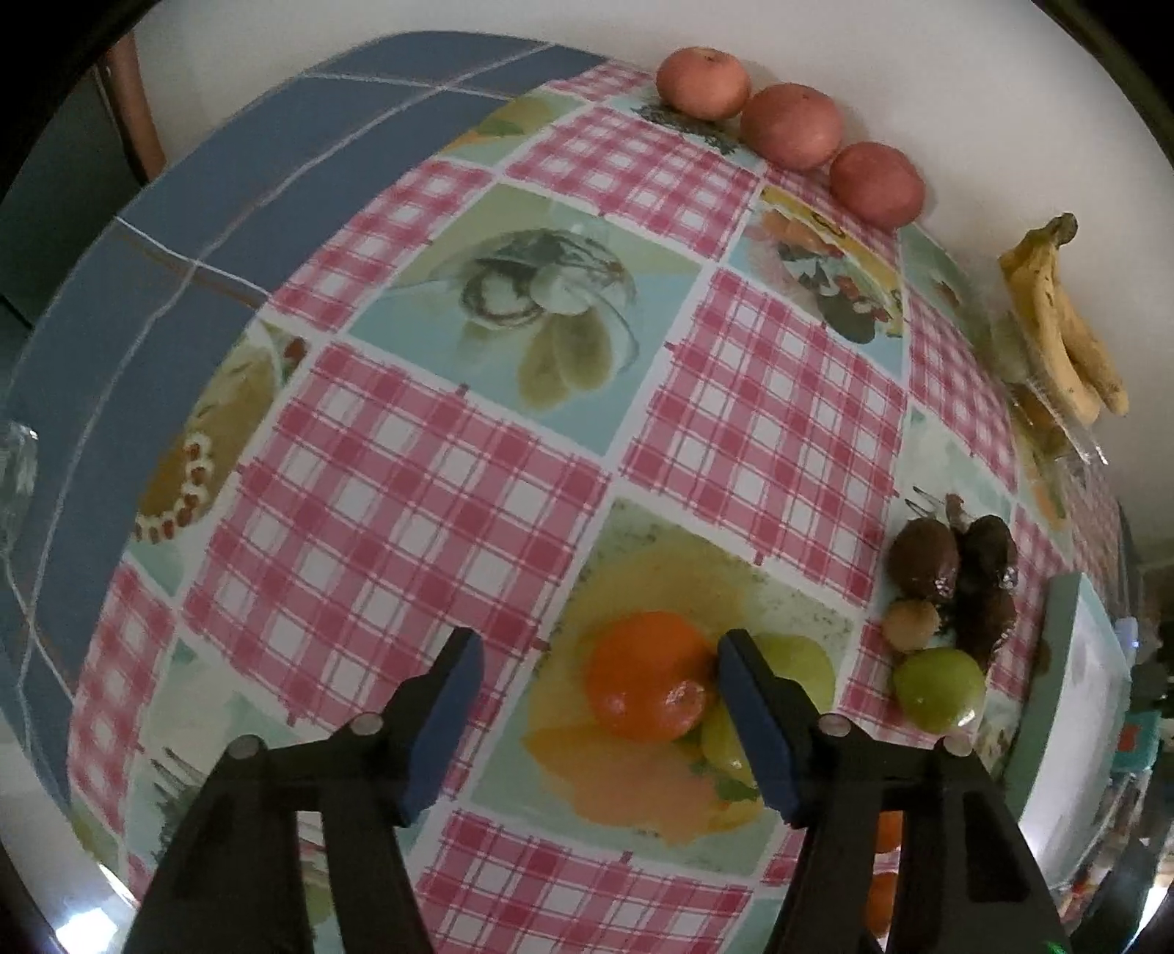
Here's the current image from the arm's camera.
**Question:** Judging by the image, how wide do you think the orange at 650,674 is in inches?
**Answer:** 1.4

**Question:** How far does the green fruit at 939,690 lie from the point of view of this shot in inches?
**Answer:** 5.2

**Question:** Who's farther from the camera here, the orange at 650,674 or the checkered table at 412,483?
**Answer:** checkered table

